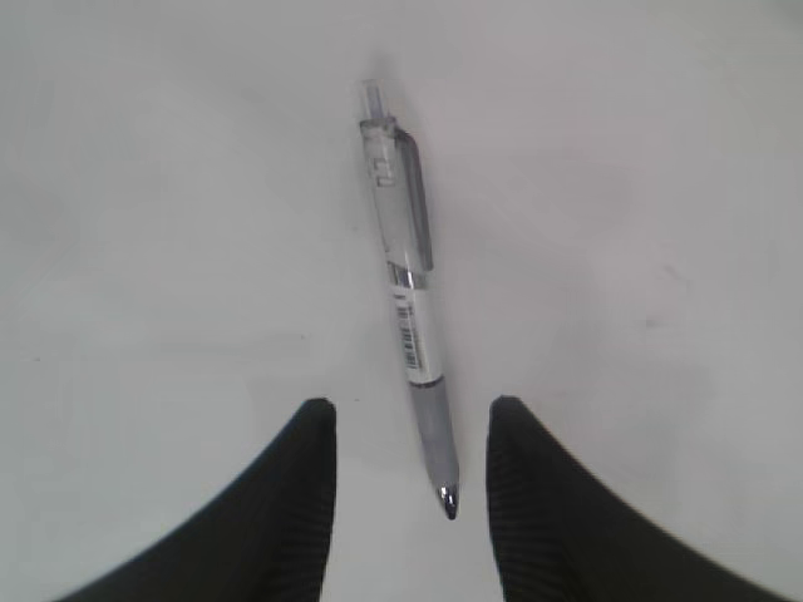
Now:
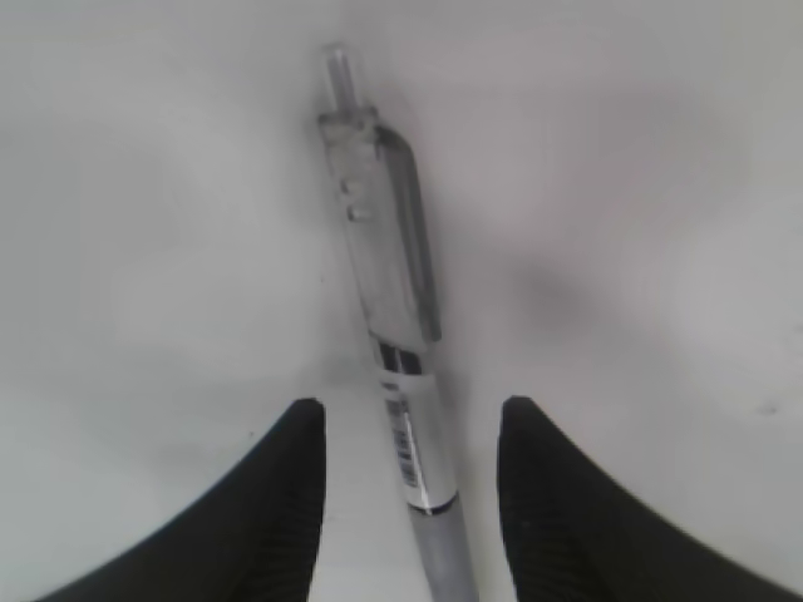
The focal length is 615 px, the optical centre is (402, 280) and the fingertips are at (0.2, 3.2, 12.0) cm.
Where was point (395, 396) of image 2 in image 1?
[404, 304]
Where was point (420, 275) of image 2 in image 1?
[421, 225]
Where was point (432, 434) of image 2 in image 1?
[428, 331]
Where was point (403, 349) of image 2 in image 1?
[409, 271]
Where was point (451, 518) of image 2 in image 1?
[438, 392]
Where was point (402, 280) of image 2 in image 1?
[410, 226]
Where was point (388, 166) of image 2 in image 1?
[402, 153]
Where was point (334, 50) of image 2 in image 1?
[370, 83]
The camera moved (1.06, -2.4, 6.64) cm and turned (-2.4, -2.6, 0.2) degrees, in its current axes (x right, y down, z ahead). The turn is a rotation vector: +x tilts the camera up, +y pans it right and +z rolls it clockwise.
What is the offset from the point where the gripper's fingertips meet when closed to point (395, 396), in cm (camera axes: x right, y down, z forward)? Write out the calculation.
In image 1: (404, 304)
Lens distortion: small
Without the rotation = (404, 304) rotated by (2.4, 2.6, -0.2) degrees = (432, 278)
Disparity in y = 278 − 396 = -118 px
Pixels from centre = 278 − 280 = -2 px
Depth = (focal length × move down − pixels from centre × move ahead) / disparity = (615 × (-2.4) − (-2) × 6.64) / (-118) = (-1476 − (-13.28)) / (-118) = -1462.72 / (-118) = 12.4 cm
Right of the camera = (x − centre x) × depth / focal length = (395 − 402) × 12.4 / 615 = -0.1 cm
Down from the camera = (y − centre y) × depth / focal length = (396 − 280) × 12.4 / 615 = 2.3 cm
From the fingertips = (right, down, depth) − fingertips = (-0.1, 2.3, 12.4) − (0.2, 3.2, 12.0) = (-0.3, -0.9, 0.4) cm
Between the fingers? maybe
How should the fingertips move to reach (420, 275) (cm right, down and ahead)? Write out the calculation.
In image 1: (421, 225)
Lens distortion: small
Without the rotation = (421, 225) rotated by (2.4, 2.6, -0.2) degrees = (449, 199)
Disparity in y = 199 − 275 = -76 px
Pixels from centre = 199 − 280 = -81 px
Depth = (focal length × move down − pixels from centre × move ahead) / disparity = (615 × (-2.4) − (-81) × 6.64) / (-76) = (-1476 − (-537.84)) / (-76) = -938.16 / (-76) = 12.3 cm
Right of the camera = (x − centre x) × depth / focal length = (420 − 402) × 12.3 / 615 = 0.4 cm
Down from the camera = (y − centre y) × depth / focal length = (275 − 280) × 12.3 / 615 = -0.1 cm
From the fingertips = (right, down, depth) − fingertips = (0.4, -0.1, 12.3) − (0.2, 3.2, 12.0) = (0.2, -3.3, 0.3) cm
Between the fingers? no
